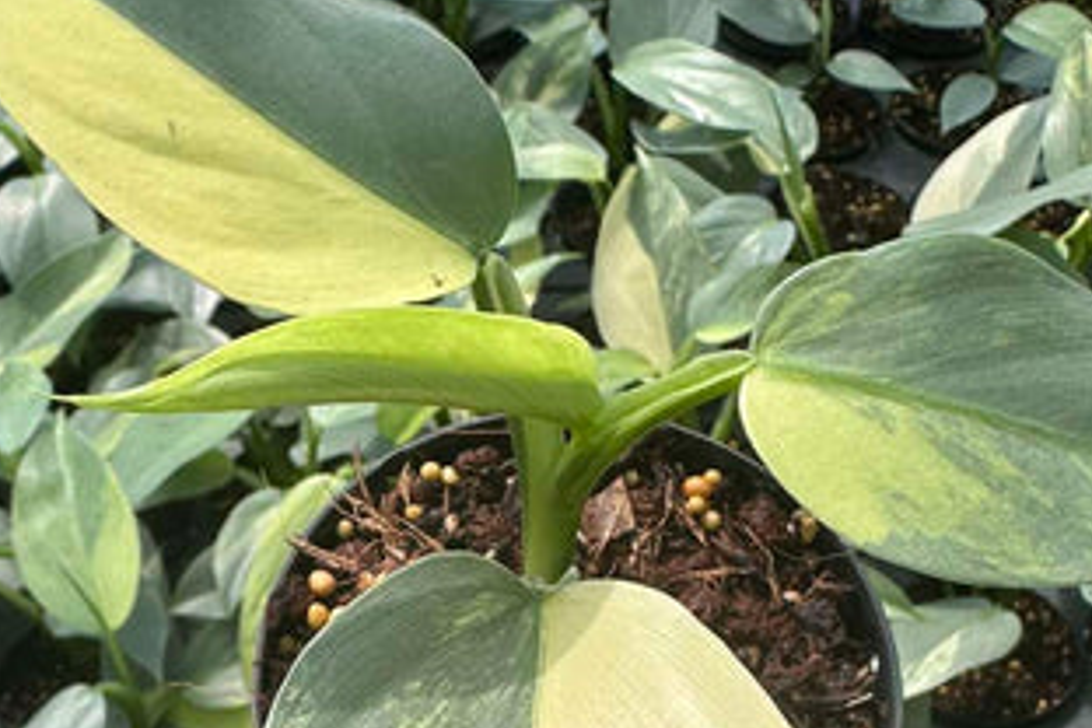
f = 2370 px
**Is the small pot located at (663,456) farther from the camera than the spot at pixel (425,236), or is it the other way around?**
small pot located at (663,456)

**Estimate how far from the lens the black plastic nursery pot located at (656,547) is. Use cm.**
40.9

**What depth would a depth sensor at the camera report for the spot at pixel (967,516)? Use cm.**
29.9

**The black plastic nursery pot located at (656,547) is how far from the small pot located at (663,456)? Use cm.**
2.4

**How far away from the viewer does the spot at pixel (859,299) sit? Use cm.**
32.1

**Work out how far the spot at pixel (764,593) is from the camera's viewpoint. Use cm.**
41.0

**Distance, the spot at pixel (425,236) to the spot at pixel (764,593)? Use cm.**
9.6

